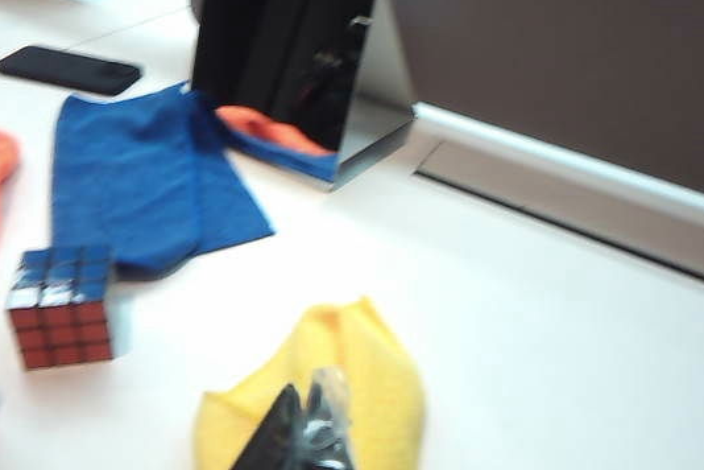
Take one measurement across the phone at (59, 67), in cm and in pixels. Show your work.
Real span: about 16.7 cm
Edges: (6, 57), (134, 83)
Span in the image = sqrt((134 - 6)^2 + (83 - 57)^2) = 131 px
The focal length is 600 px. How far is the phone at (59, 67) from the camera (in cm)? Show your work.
Distance from the camera = focal length * real span / span in the image = 600 * 16.7 / 131 = 76.5 cm
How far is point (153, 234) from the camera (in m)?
0.511
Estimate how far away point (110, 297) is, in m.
0.402
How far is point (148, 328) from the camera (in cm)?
43.7
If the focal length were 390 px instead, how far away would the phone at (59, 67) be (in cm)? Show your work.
Distance from the camera = focal length * real span / span in the image = 390 * 16.7 / 131 = 49.7 cm
